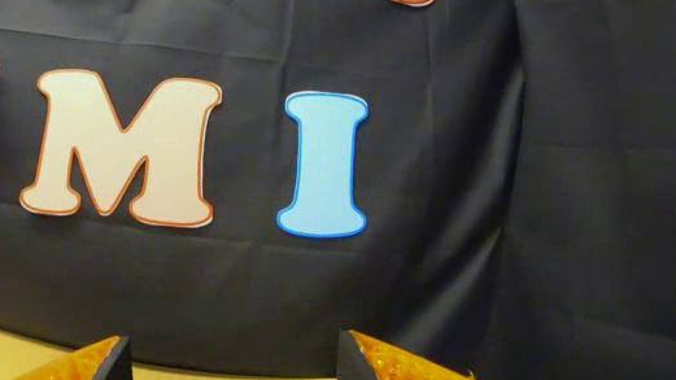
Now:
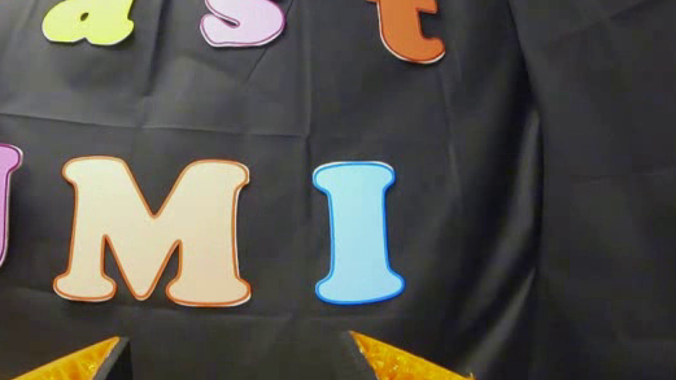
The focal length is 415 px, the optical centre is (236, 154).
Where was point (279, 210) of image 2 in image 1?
[248, 133]
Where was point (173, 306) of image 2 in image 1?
[135, 224]
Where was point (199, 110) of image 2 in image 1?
[178, 30]
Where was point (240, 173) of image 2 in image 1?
[213, 93]
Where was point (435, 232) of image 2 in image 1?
[403, 173]
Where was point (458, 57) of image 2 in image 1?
[448, 6]
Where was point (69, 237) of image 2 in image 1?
[38, 149]
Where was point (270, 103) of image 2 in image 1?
[250, 28]
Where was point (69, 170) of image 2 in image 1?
[44, 82]
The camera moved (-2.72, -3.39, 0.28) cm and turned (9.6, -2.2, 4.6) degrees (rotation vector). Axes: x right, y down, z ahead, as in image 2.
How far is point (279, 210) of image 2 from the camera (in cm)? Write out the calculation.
Match in image 1: (248, 133)
Lens distortion: too large to triangulate
Depth ≈ 76.5 cm
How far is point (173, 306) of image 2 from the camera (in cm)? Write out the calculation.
Match in image 1: (135, 224)
Lens distortion: too large to triangulate
Depth ≈ 69.2 cm
